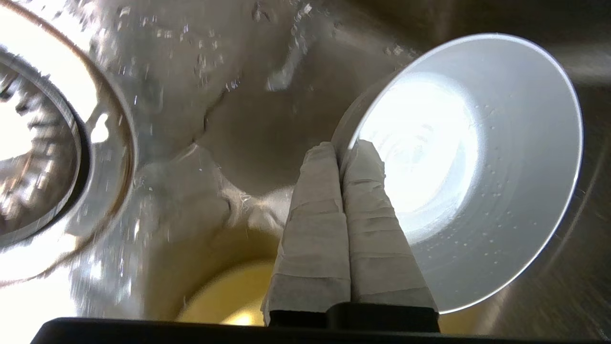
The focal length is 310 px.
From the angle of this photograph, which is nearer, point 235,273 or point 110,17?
point 110,17

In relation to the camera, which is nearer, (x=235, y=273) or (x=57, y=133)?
(x=57, y=133)

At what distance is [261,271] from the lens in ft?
0.624

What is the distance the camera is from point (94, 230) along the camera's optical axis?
0.145 m

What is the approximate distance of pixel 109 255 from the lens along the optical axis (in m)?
0.151

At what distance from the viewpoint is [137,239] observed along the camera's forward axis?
156 mm

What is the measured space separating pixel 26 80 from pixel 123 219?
0.070m

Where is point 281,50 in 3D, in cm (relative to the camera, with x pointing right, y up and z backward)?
(-1.4, 6.7, -16.8)

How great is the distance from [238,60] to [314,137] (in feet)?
0.214

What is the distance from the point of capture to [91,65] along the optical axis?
12.8 cm

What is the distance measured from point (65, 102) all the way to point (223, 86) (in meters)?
0.067

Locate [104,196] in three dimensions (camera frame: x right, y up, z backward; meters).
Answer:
(-0.096, -0.011, -0.144)

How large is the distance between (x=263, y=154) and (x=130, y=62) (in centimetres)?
7.9

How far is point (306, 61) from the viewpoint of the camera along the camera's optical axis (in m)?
0.178

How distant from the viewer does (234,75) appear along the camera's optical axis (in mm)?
158

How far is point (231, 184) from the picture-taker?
0.174 metres

